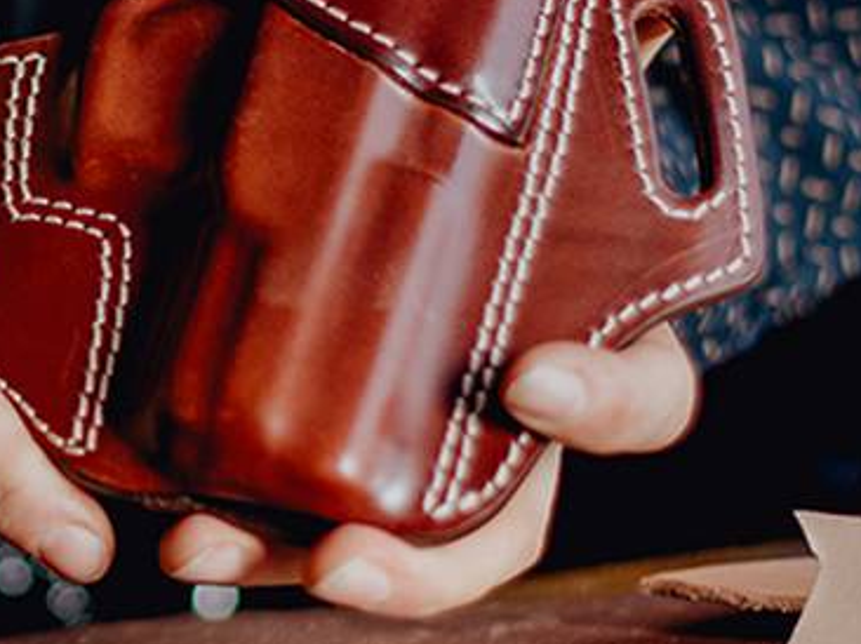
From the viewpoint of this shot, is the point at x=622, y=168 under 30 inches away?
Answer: yep
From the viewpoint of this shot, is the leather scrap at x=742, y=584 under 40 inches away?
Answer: yep
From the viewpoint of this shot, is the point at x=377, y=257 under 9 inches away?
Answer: nope
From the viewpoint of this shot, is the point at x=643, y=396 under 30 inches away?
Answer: yep
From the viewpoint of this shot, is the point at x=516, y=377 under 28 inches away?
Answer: yep
